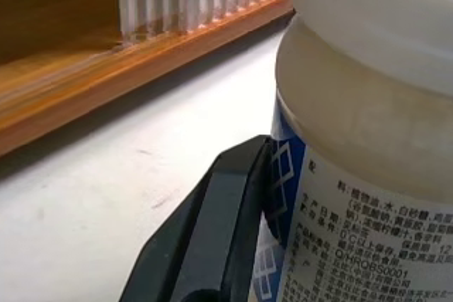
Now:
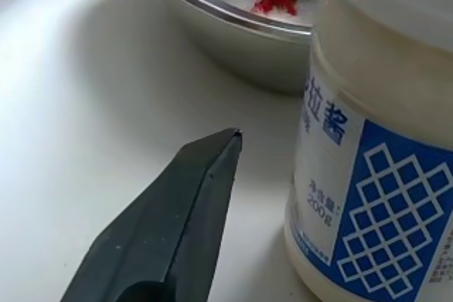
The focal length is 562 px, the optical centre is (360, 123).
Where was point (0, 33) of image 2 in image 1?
hidden
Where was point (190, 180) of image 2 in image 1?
on the gripper
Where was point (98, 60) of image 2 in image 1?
hidden
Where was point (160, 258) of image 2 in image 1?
on the gripper
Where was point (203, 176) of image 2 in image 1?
on the gripper
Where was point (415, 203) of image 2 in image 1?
out of view
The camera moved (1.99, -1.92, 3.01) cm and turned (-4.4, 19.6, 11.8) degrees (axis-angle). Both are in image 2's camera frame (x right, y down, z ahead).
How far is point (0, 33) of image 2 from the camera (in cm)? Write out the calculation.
Same point in image 1: hidden, so can't triangulate
Estimated depth ~ 22.5 cm
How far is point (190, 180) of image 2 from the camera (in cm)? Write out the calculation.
Same point in image 1: it moves with the camera, so can't triangulate
Estimated depth ~ 8.4 cm
